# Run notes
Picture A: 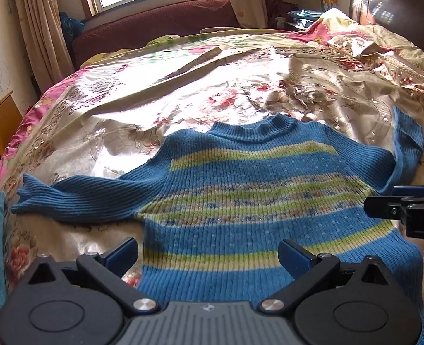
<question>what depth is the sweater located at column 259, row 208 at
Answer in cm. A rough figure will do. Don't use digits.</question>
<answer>twenty-seven centimetres</answer>
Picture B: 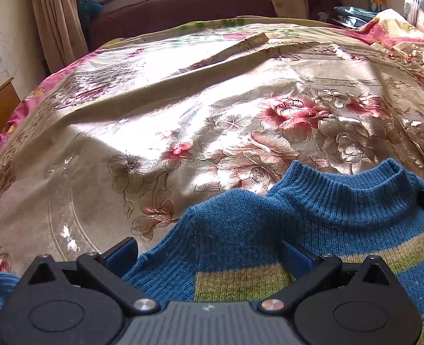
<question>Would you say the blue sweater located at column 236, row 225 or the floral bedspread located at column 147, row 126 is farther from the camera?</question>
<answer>the floral bedspread</answer>
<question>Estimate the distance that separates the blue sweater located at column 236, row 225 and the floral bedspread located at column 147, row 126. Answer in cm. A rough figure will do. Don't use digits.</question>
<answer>nineteen centimetres</answer>
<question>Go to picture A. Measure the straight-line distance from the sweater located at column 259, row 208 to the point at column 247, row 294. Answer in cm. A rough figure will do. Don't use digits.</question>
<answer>eleven centimetres</answer>
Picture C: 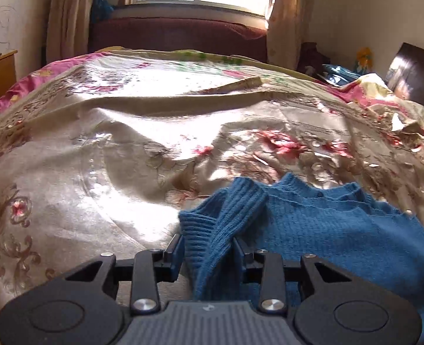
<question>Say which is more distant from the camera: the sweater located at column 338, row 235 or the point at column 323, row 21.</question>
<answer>the point at column 323, row 21</answer>
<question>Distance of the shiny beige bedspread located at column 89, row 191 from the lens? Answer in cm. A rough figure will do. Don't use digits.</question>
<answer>twenty-one centimetres</answer>
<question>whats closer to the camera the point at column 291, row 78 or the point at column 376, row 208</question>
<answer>the point at column 376, row 208</answer>
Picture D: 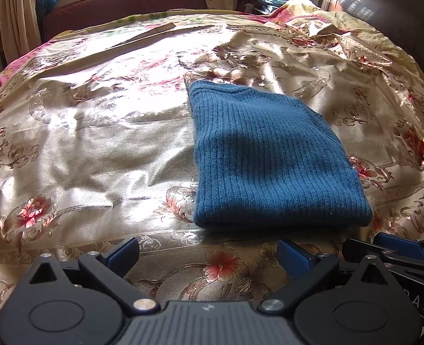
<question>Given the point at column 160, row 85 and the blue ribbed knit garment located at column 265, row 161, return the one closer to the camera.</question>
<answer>the blue ribbed knit garment located at column 265, row 161</answer>
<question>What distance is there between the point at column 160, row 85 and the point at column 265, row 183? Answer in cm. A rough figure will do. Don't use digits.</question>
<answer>twenty-nine centimetres</answer>
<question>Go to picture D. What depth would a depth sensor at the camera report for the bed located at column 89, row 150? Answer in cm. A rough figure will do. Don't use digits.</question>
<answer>twenty-six centimetres</answer>
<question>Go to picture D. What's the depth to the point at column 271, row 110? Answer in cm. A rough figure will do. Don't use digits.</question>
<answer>twenty-six centimetres</answer>
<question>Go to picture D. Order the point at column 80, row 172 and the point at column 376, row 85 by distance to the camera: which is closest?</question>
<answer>the point at column 80, row 172</answer>
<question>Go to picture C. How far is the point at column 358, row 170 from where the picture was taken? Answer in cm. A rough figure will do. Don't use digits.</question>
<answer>thirty-three centimetres</answer>
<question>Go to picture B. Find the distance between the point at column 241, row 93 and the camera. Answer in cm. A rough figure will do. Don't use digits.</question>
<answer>thirty-two centimetres</answer>
